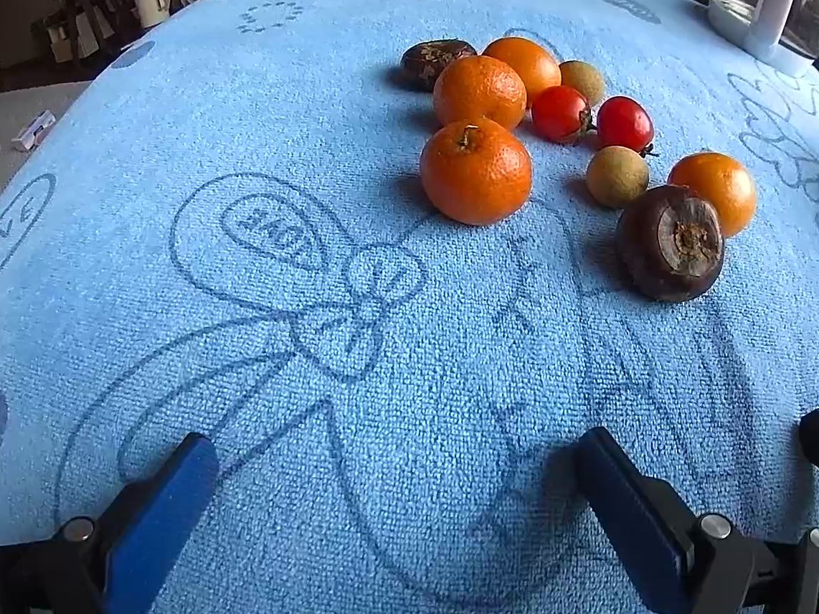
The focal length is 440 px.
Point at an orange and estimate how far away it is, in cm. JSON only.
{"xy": [474, 166], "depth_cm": 13.3}
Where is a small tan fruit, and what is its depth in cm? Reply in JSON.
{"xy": [617, 170], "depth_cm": 14.7}
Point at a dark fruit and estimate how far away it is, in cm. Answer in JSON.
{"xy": [670, 241], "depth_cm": 12.4}
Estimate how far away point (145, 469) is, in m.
0.10
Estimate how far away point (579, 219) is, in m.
0.16
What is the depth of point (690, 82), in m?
0.23
